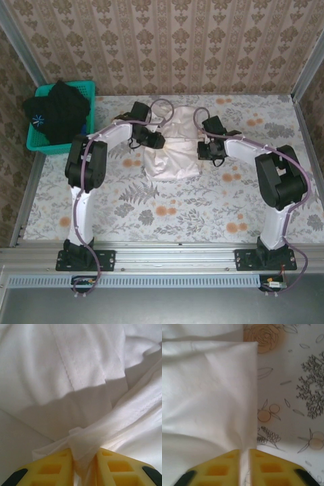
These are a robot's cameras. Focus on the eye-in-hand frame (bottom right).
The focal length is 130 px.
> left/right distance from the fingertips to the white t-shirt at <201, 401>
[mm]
For the fingers to line up with the white t-shirt at <201, 401>, the hand should shift 39 mm to the left.
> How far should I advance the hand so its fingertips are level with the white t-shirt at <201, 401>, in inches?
The approach-axis offset between the TCP and the white t-shirt at <201, 401> is 1.7 in.
